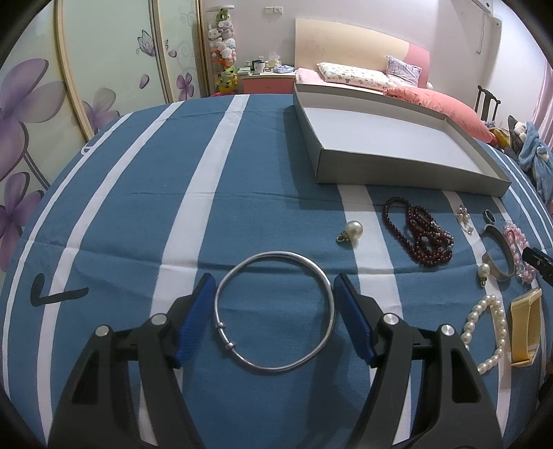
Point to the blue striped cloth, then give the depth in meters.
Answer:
(241, 190), 0.170 meters

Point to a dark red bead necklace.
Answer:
(421,235)

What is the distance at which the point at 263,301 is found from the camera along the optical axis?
0.377ft

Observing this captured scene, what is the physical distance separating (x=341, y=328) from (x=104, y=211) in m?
0.223

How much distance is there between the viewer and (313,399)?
8.0 cm

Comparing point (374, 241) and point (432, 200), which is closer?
point (374, 241)

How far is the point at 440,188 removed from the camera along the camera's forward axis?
0.175 meters

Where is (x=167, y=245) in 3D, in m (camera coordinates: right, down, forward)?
(-0.078, 0.014, 0.137)

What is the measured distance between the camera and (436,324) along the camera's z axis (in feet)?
0.325

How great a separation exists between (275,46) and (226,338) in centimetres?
219.7

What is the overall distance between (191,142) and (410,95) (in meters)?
1.299

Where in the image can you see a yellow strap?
(525, 327)

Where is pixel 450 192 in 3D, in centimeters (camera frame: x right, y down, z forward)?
(19.5, -3.7, 17.8)

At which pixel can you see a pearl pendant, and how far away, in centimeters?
[354,229], 13.6 centimeters

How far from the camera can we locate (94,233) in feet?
0.463

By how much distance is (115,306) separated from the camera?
0.105 metres

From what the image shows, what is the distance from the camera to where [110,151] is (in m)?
0.233

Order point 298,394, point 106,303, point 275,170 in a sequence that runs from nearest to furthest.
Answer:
point 298,394
point 106,303
point 275,170

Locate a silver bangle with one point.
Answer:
(276, 254)

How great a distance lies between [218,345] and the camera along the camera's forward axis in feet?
0.323

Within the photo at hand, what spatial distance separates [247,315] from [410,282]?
0.353 ft

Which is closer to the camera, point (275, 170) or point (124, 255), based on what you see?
point (124, 255)
